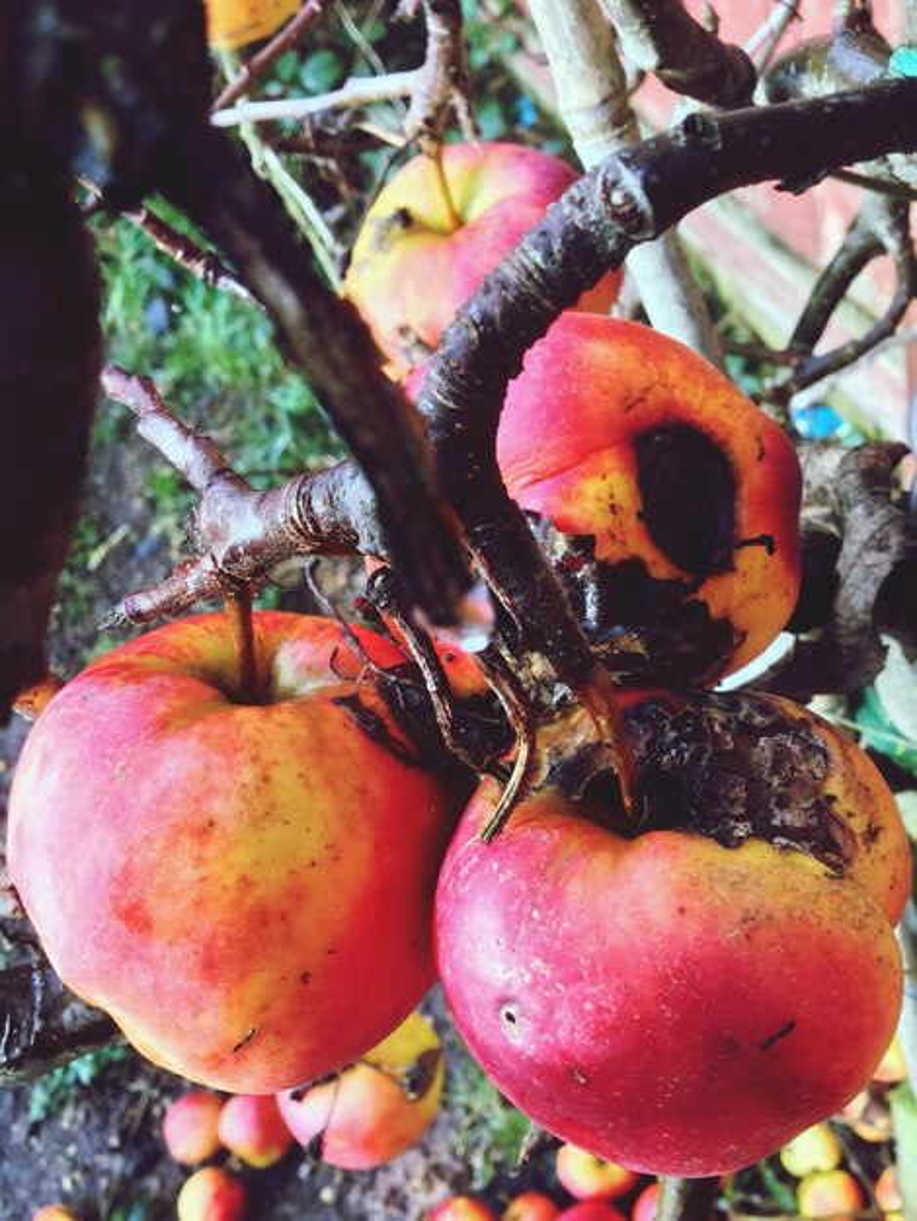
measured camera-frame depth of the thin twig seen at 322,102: 18.1 inches
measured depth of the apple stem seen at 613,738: 11.1 inches
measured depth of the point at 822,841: 12.0 inches
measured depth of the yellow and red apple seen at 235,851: 12.0 inches
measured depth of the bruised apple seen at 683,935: 11.2 inches
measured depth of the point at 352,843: 12.2 inches
